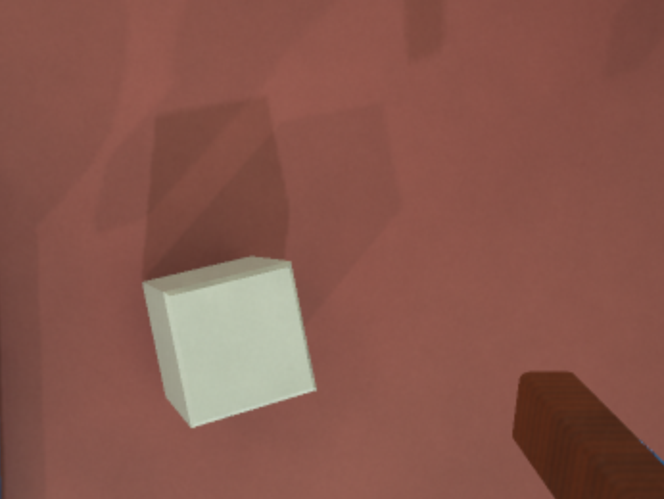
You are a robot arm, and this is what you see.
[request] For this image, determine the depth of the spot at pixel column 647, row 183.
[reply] Around 23 centimeters.
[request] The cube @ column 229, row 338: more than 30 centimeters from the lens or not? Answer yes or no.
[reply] No.
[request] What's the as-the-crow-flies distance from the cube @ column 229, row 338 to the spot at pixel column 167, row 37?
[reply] Around 8 centimeters.
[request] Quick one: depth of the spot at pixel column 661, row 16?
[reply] Around 23 centimeters.
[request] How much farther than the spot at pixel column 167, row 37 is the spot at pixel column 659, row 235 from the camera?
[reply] Around 7 centimeters.
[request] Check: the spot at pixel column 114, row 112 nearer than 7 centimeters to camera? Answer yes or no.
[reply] No.
